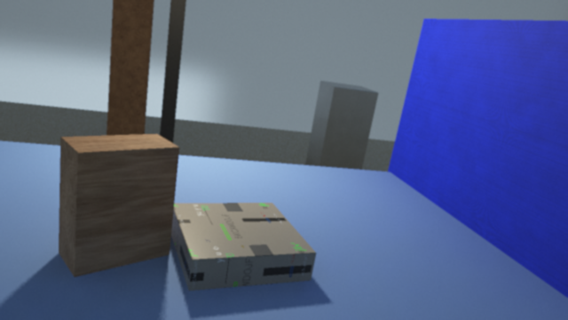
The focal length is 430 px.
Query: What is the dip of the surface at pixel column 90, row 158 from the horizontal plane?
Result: Roughly 90 degrees.
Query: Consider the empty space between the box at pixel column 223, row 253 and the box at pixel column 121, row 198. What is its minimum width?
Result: Roughly 12 mm.
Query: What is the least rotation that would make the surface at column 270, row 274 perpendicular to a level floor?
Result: Roughly 0 degrees.
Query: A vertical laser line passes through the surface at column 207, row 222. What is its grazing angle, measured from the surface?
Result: Roughly 90 degrees.
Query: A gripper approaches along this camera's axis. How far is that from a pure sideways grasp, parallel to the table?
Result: Roughly 16 degrees.
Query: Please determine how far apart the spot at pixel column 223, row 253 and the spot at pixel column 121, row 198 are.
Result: Roughly 152 mm.
